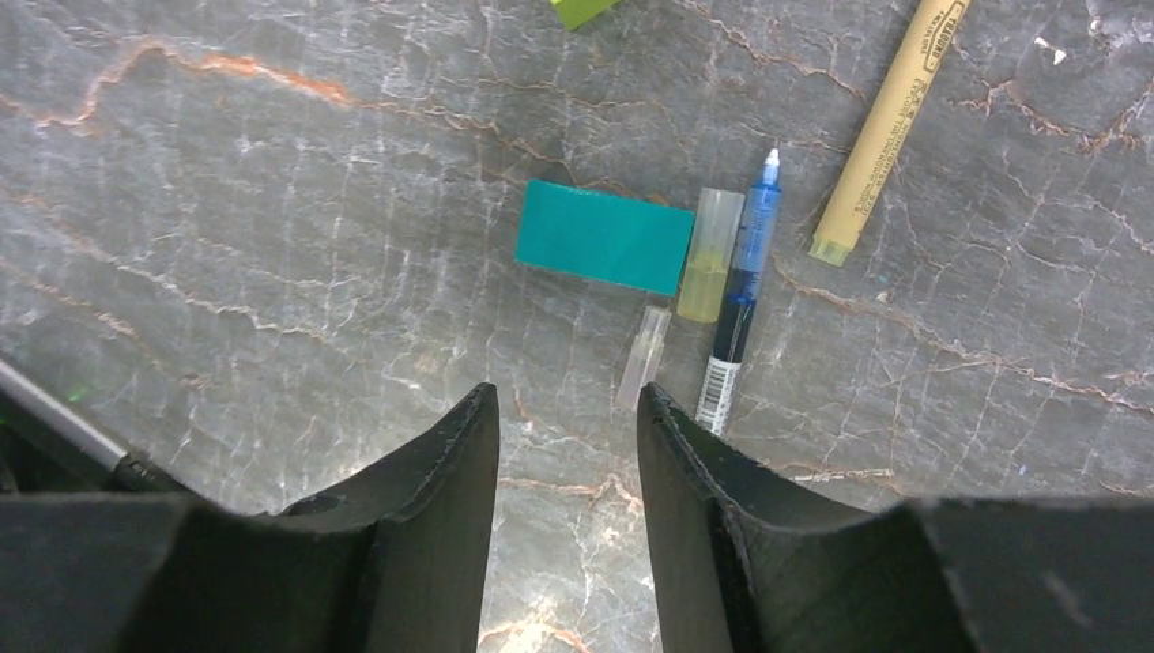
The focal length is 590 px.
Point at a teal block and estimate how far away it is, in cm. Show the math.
Pixel: (611, 238)
Edges: (521, 220), (685, 254)
Apparent size = √((685 − 521)² + (254 − 220)²) = 167 px
Real size ≈ 4.9 cm
Distance = focal length × real size / apparent size = 590 × 4.9 / 167 = 17.3 cm
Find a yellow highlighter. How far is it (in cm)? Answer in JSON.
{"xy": [939, 33], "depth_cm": 15.0}
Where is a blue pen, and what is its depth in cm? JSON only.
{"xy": [755, 234], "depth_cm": 16.9}
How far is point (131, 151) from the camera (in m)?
0.206
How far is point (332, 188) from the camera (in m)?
0.196
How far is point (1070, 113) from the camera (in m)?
0.156
